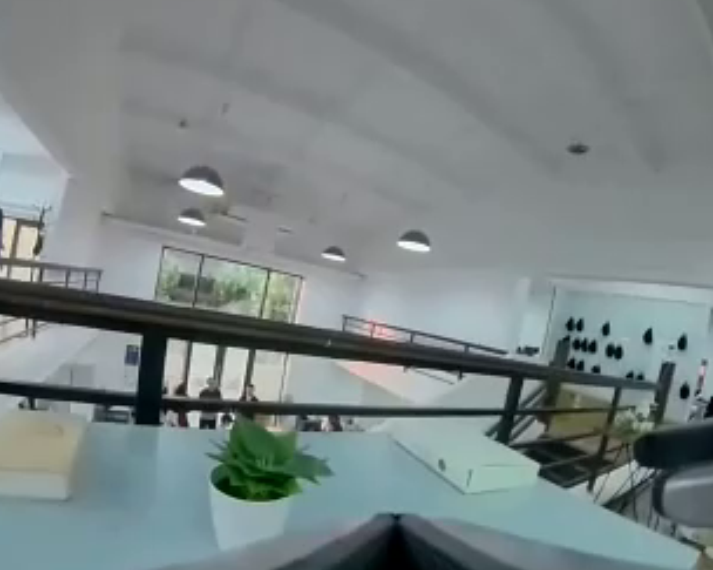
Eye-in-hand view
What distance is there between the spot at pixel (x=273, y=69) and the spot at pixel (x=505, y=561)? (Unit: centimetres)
They're about 456.4 cm apart.
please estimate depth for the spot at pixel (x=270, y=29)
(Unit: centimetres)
I'd say 317.2 cm.
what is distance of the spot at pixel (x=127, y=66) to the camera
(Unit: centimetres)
Close to 367.5 cm.
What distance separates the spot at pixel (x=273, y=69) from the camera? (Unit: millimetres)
About 3748 mm.
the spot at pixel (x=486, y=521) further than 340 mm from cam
yes
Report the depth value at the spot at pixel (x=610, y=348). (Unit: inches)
About 190.6 in.
